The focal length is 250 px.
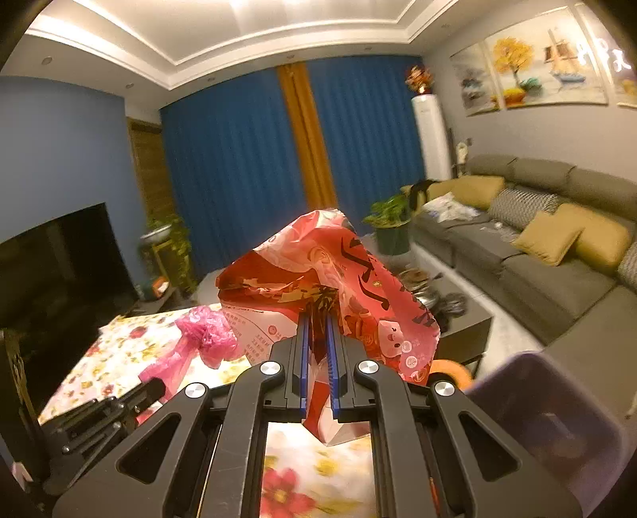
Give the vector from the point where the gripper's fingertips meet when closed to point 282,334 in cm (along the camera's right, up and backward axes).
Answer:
(-2.0, -0.2, 0.2)

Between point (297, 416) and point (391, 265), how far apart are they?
1.20m

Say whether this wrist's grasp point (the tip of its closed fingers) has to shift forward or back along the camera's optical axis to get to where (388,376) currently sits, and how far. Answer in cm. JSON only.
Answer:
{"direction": "back", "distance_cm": 5.7}

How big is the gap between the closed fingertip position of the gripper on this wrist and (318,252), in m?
0.04

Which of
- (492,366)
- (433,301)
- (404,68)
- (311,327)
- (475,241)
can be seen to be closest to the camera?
(311,327)

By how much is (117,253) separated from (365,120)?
294.4 cm

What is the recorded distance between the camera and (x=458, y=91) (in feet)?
6.61

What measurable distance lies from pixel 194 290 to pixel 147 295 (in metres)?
0.58

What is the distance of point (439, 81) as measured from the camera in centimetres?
226.1

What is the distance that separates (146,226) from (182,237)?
479 millimetres

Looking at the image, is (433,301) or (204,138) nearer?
(433,301)

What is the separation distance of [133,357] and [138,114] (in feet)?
9.55

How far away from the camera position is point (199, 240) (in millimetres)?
2976

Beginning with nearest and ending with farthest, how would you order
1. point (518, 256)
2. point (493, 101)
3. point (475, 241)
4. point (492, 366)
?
point (492, 366) → point (518, 256) → point (475, 241) → point (493, 101)

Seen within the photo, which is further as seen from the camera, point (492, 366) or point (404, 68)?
point (404, 68)

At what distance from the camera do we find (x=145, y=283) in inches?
67.84

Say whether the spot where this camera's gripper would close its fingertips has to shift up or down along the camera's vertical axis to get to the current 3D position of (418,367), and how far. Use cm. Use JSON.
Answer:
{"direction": "down", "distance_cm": 2.2}

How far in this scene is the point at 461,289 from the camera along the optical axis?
945 mm

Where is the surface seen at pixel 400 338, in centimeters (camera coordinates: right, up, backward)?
(4.5, -4.1, -12.3)

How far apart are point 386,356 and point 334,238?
69 millimetres

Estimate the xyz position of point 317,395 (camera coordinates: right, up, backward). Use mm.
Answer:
(0, -72, -119)

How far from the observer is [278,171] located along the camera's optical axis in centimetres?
281.1

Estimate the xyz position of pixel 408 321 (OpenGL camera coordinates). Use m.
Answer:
(0.051, -0.033, -0.127)

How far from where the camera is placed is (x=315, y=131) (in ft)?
8.77

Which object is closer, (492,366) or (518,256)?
(492,366)

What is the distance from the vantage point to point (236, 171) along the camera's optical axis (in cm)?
276.0

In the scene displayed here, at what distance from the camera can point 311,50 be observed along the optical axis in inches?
81.19
